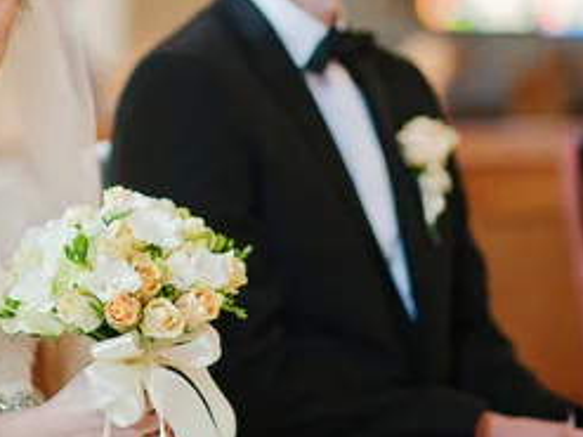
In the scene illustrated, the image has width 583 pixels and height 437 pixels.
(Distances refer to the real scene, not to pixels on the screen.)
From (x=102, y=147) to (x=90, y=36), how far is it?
15.3 ft

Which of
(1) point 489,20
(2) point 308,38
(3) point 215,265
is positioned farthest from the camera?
(1) point 489,20

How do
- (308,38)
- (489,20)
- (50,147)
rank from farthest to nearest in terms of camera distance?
1. (489,20)
2. (308,38)
3. (50,147)

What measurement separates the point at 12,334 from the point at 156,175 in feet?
2.30

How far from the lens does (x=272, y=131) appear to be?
118 inches

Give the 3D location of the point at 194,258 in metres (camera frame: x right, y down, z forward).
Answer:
(-0.12, 0.05, 2.21)

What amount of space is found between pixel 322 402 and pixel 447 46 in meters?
6.59

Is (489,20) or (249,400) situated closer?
(249,400)

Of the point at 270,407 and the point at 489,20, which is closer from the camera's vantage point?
the point at 270,407

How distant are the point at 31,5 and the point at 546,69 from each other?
7.05m

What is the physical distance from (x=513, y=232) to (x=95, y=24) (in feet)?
8.19

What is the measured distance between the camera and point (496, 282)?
612 cm

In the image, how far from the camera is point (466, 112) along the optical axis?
9448 mm

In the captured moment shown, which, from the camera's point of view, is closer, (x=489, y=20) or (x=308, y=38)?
(x=308, y=38)

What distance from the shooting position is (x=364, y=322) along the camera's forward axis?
300 centimetres

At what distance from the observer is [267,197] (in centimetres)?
298

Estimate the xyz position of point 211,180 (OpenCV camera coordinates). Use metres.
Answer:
(-0.13, -0.06, 2.92)

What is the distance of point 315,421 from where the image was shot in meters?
2.89

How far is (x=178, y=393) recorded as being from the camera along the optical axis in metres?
2.31

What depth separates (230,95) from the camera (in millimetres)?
2990

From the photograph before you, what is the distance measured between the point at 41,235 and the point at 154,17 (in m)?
5.86

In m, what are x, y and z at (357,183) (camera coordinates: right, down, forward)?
(0.11, -0.06, 3.18)

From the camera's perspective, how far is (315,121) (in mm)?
3112
